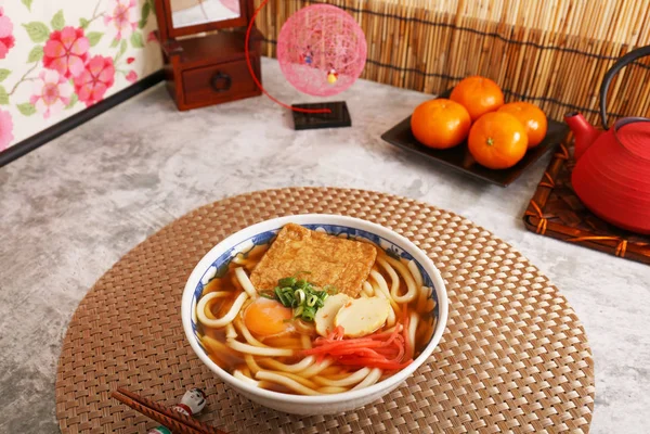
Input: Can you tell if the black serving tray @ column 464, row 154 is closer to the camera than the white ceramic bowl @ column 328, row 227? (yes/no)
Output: No.
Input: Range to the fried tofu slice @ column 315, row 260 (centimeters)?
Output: Roughly 69.8 cm from the viewpoint.
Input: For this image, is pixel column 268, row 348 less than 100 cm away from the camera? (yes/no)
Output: Yes.
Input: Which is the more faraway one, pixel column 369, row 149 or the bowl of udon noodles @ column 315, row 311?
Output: Farther: pixel column 369, row 149
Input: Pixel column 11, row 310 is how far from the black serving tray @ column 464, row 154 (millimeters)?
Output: About 470 mm, straight-line.
